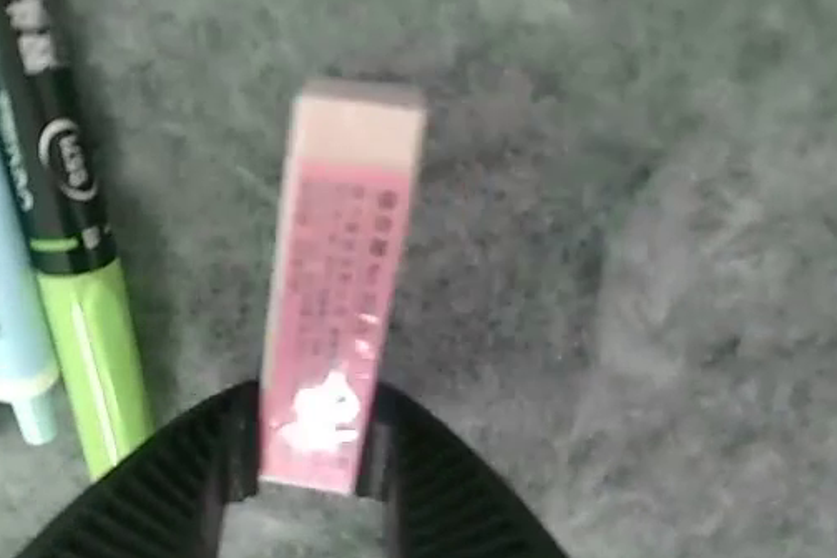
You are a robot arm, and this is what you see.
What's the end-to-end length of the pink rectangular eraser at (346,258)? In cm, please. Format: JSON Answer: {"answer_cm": 6.4}
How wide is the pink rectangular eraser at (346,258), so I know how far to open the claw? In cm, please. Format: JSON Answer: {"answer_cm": 1.8}
